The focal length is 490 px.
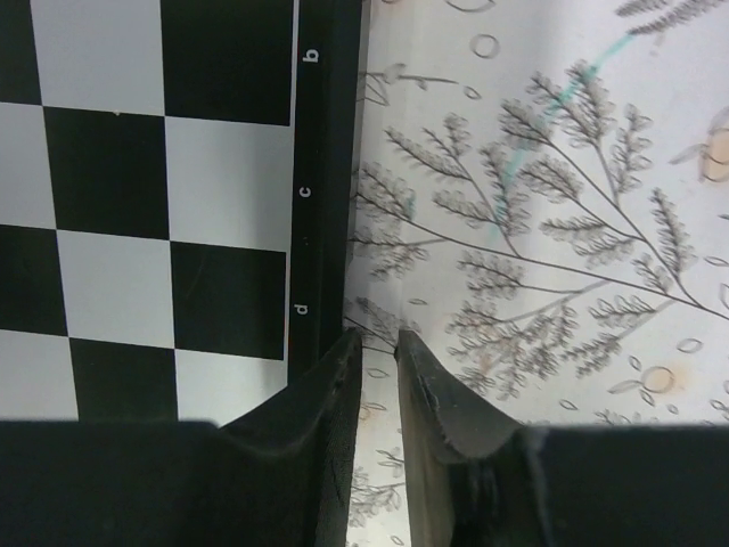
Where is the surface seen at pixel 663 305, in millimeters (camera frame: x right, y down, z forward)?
(88, 9, 140)

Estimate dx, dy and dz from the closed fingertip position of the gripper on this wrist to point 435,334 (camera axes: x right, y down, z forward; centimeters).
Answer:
(1.7, -0.1, 0.1)

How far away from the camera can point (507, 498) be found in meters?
0.042

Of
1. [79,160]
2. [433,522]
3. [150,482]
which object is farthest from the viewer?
[79,160]

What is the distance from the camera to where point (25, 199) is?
0.150m

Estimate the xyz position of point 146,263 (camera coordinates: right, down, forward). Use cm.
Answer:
(-6.7, -0.3, 15.3)

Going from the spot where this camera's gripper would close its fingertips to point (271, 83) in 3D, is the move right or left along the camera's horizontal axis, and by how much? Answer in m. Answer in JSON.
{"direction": "left", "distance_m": 0.029}

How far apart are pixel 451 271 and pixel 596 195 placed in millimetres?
45

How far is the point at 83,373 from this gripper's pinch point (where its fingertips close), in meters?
0.100

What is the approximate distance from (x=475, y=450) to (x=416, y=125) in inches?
4.29

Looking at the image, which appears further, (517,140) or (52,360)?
(52,360)

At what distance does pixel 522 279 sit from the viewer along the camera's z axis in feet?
0.467

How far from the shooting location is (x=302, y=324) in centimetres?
15.2

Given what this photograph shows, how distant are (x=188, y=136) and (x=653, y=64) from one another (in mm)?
125

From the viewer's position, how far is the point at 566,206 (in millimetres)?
135

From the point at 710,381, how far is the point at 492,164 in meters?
0.095

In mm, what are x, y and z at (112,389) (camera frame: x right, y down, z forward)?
(-84, 39, 166)

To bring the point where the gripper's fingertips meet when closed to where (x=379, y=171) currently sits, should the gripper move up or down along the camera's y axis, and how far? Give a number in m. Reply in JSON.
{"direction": "up", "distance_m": 0.048}

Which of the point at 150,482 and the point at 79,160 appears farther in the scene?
the point at 79,160

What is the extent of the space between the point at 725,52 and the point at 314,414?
5.21 inches

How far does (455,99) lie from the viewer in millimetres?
130

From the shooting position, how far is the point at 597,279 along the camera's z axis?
0.459ft

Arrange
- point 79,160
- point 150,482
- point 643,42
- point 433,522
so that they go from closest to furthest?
point 150,482
point 433,522
point 643,42
point 79,160

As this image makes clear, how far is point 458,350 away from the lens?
151mm

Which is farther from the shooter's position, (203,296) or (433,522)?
(203,296)

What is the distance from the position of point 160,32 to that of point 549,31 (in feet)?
0.335

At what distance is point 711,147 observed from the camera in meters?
0.127
